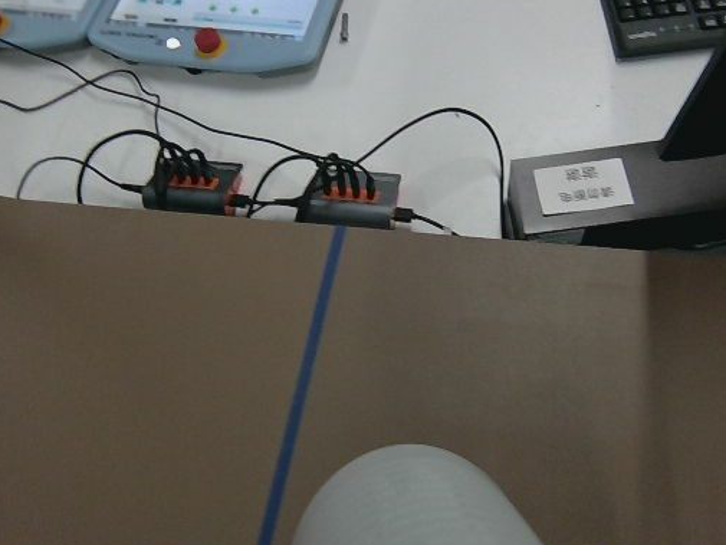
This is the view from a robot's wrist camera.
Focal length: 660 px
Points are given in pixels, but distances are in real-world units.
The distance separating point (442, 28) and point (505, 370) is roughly 46.3 cm.
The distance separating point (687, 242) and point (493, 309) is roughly 22.1 cm.
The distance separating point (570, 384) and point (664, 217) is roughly 19.1 cm.
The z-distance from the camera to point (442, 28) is 78.3 cm.
